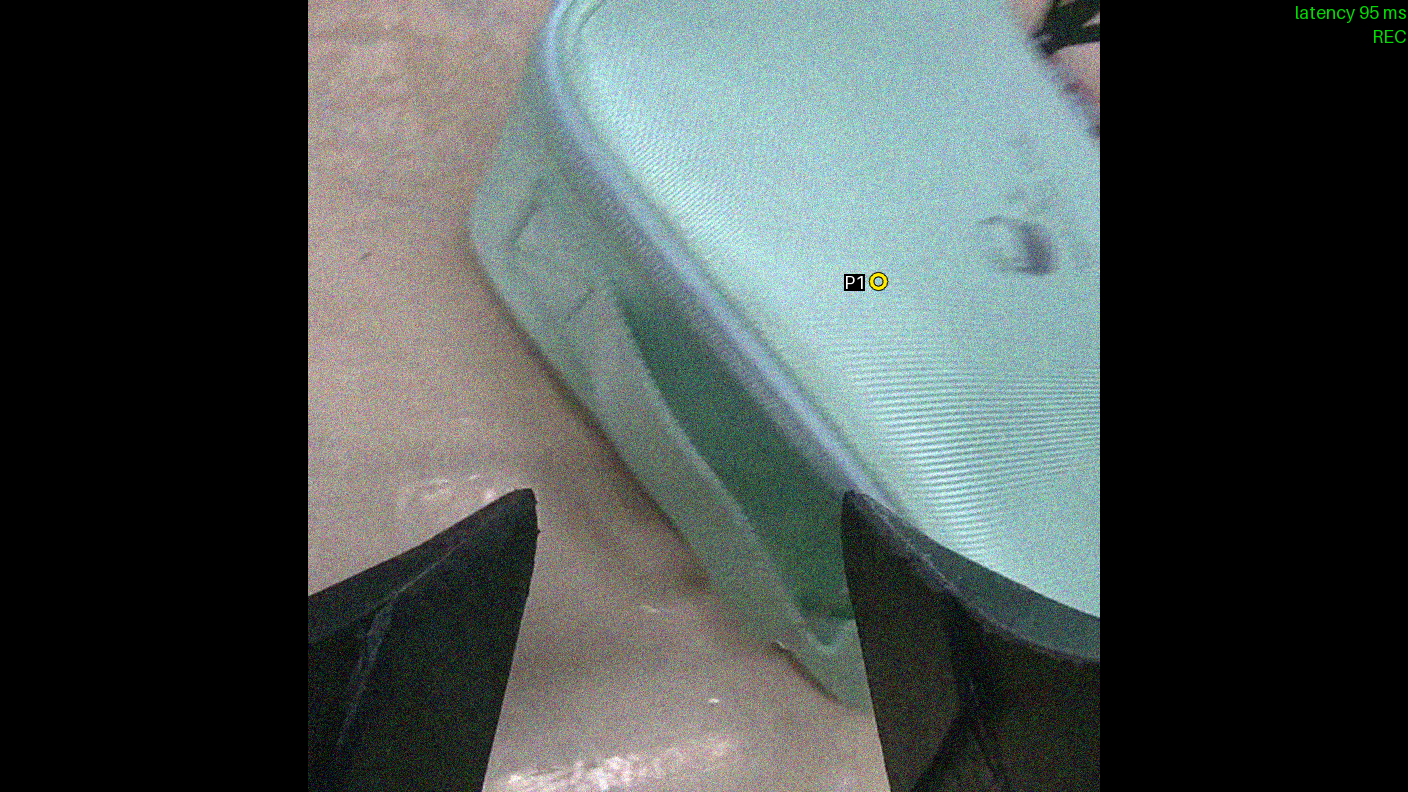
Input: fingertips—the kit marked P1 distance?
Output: 3.0 in
